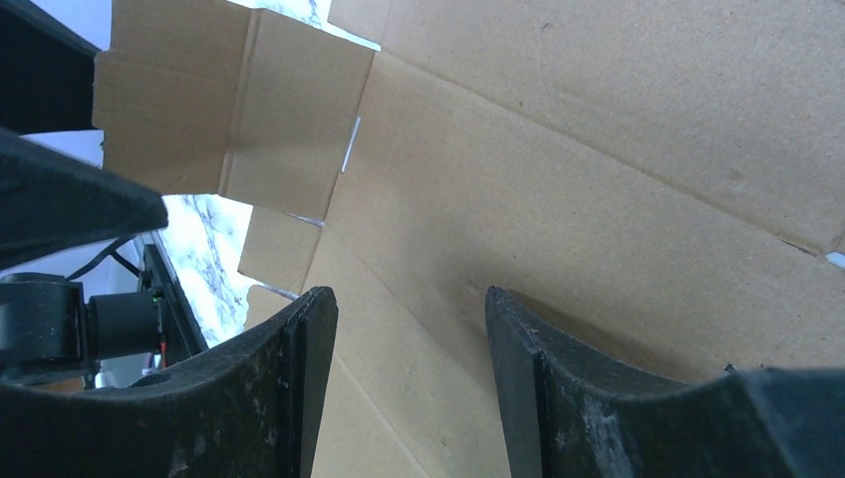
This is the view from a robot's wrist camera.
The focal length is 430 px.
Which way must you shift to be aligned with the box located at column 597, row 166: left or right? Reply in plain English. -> That's right.
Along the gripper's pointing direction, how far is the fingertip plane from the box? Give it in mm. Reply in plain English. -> About 18 millimetres.
